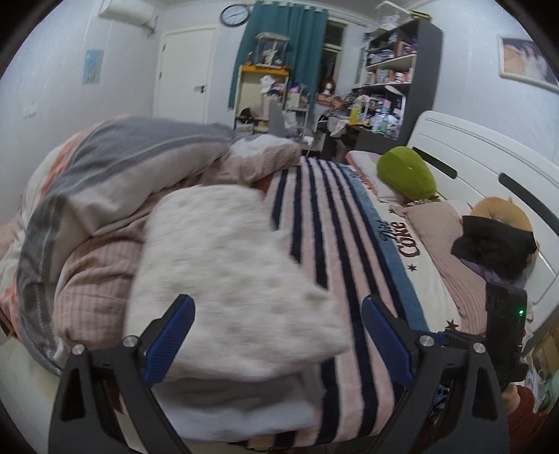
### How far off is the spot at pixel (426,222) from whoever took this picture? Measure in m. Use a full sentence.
The camera sees the spot at pixel (426,222) at a depth of 0.734 metres.

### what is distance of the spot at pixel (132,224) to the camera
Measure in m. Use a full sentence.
The z-distance from the camera to the spot at pixel (132,224) is 0.306 metres.

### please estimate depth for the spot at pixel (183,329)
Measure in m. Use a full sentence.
In camera coordinates, the spot at pixel (183,329) has a depth of 0.093 metres.

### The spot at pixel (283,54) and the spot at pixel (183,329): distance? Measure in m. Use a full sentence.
The distance separating the spot at pixel (283,54) and the spot at pixel (183,329) is roughly 3.136 metres.

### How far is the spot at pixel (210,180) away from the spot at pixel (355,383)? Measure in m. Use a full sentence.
The estimated distance from the spot at pixel (355,383) to the spot at pixel (210,180) is 0.670 metres.

